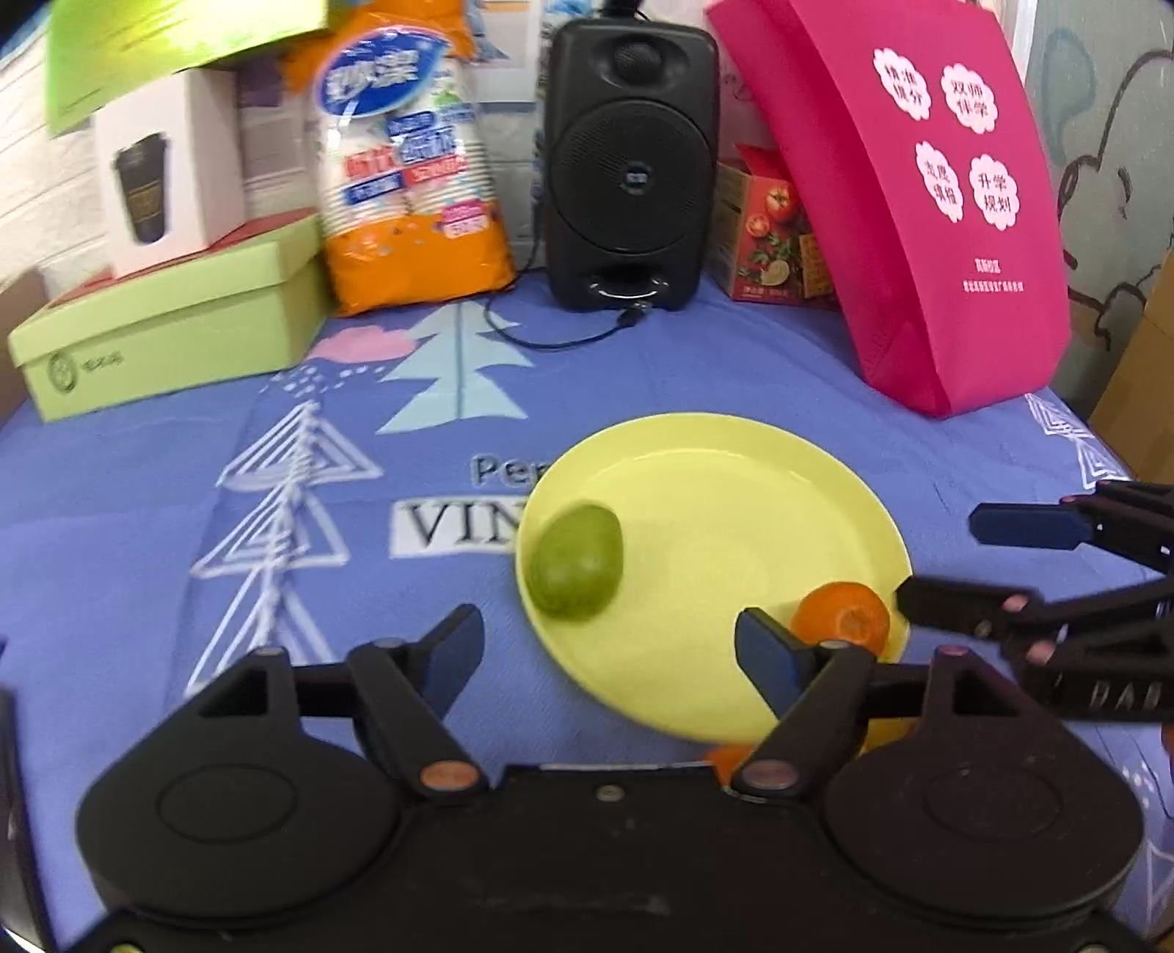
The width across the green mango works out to 3.6 cm.
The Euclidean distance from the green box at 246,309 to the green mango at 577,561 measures 28.2 cm.
